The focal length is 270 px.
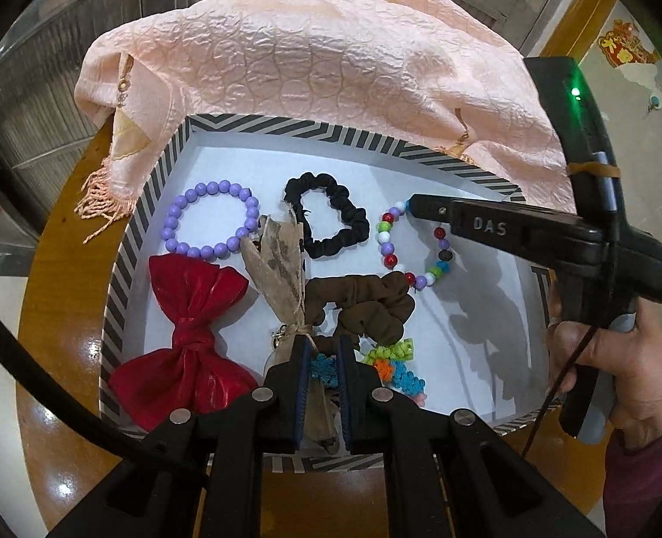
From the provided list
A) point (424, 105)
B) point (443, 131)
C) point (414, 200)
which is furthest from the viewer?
point (443, 131)

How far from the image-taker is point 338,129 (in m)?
0.190

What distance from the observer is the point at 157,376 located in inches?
4.26

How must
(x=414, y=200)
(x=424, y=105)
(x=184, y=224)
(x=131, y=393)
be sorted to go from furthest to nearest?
(x=424, y=105)
(x=414, y=200)
(x=184, y=224)
(x=131, y=393)

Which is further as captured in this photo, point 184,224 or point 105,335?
point 184,224

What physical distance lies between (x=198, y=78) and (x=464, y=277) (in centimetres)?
29.9

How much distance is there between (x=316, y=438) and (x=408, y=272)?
0.414ft

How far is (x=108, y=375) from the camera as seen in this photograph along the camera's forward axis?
0.310 feet

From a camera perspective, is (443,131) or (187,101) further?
(443,131)

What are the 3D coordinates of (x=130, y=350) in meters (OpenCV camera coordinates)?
(-0.118, 0.047, 0.119)

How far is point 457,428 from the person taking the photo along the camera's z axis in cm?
6.0

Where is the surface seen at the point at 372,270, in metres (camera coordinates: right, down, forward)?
(0.029, 0.001, 0.186)

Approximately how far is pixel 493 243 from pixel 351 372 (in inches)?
3.09

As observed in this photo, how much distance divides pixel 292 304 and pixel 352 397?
0.211ft

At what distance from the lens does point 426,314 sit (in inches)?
7.20

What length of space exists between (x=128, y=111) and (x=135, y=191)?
0.068 metres

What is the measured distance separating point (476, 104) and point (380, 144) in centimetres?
14.3

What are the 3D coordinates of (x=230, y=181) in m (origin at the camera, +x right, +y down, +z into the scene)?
(-0.077, -0.068, 0.189)

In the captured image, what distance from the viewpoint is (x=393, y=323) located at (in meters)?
0.153

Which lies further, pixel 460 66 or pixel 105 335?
pixel 460 66

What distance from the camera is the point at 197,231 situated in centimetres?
16.8

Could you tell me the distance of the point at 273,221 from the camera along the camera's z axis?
0.140 meters

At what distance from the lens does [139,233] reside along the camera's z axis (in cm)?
13.3
